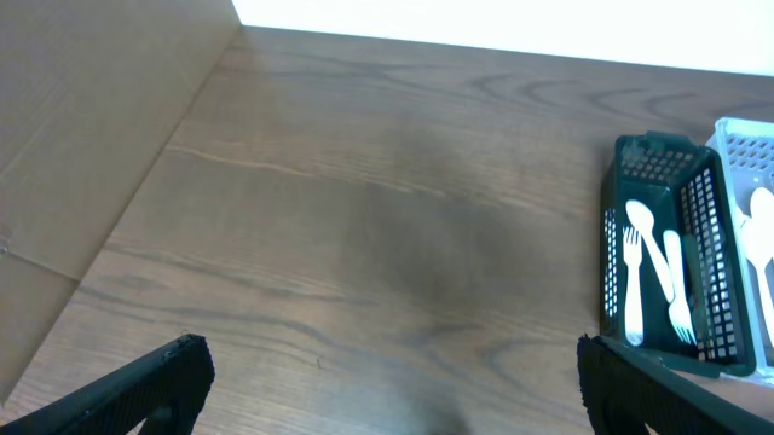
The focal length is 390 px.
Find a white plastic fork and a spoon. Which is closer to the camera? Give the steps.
White plastic fork: at (679, 307), depth ≈ 48.6 cm
Spoon: at (641, 216), depth ≈ 54.6 cm
Depths: 48.6 < 54.6
Closer: white plastic fork
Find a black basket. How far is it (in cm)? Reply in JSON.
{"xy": [665, 173], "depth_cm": 55.4}
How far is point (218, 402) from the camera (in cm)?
48.3
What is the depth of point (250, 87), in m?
0.747
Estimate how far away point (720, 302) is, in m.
0.441
